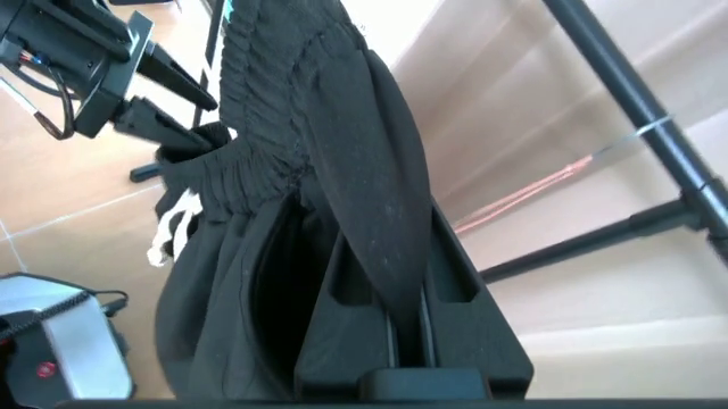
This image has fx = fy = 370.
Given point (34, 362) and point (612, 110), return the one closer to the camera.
Point (612, 110).

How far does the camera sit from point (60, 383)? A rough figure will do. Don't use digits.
Seven hundred sixty-seven millimetres.

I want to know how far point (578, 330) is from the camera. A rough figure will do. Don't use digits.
Six hundred eighty-two millimetres.

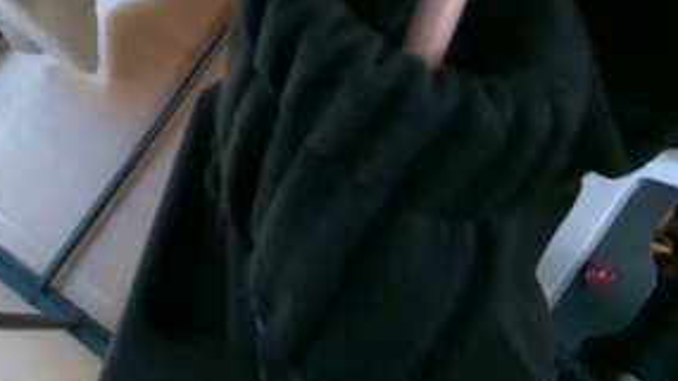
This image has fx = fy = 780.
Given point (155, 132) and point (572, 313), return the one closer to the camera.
Point (572, 313).

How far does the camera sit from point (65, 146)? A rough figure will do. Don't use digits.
One thousand two hundred thirty-four millimetres.

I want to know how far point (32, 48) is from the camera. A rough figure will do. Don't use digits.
One thousand one hundred seventeen millimetres.

